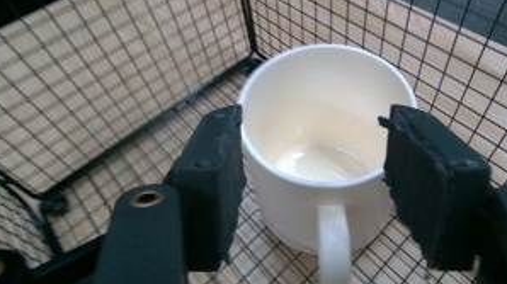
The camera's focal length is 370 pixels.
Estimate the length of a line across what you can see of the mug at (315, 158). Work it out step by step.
True size ≈ 10.7 cm
Endpoints: (297, 248), (339, 45)
Size in pixels = sqrt((339 - 297)^2 + (248 - 45)^2) = 207 px
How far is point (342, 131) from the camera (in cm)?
22.6
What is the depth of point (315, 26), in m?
0.351
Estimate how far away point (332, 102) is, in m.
0.218
